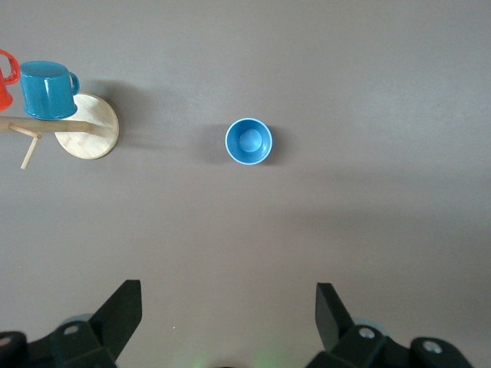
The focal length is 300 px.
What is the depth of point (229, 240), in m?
0.639
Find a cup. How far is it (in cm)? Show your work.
Position in the image: (50, 87)
Edges: (50, 61), (50, 119)
Span in pixels = 119 - 61 = 58 px
Real span ~ 9.1 cm
Depth = focal length * real span / span in pixels = 300 * 9.1 / 58 = 47.1 cm
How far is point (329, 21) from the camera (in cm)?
55.6
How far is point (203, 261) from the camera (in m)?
0.649
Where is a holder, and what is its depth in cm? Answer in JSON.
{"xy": [87, 134], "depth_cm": 59.8}
